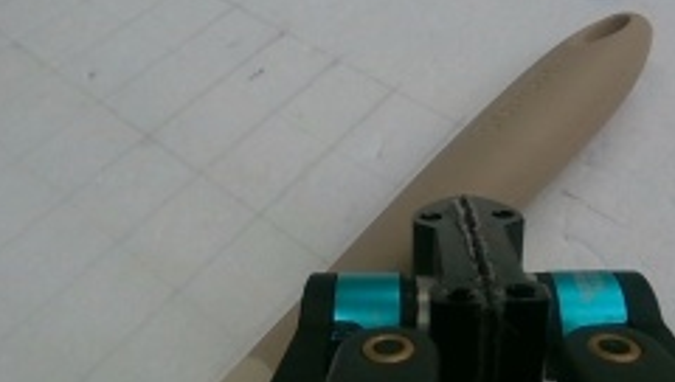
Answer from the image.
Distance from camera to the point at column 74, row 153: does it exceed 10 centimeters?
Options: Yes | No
Yes
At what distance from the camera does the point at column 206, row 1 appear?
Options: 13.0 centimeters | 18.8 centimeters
18.8 centimeters
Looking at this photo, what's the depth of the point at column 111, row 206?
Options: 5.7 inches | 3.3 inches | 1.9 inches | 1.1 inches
5.7 inches
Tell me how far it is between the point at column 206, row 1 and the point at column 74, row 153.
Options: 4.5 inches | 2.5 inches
2.5 inches
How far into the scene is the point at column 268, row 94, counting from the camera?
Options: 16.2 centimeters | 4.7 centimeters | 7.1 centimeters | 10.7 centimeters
16.2 centimeters
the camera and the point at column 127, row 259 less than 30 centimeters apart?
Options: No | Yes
Yes
